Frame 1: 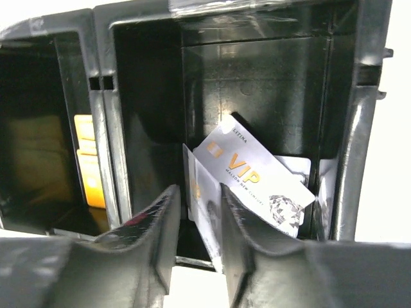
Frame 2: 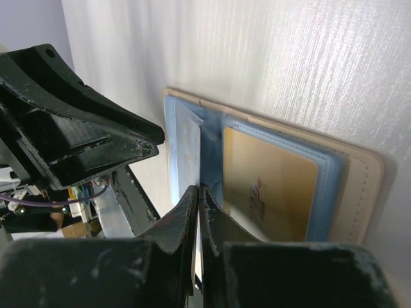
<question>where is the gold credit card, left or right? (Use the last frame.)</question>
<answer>Right</answer>
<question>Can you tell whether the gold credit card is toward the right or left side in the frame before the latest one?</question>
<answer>Left</answer>
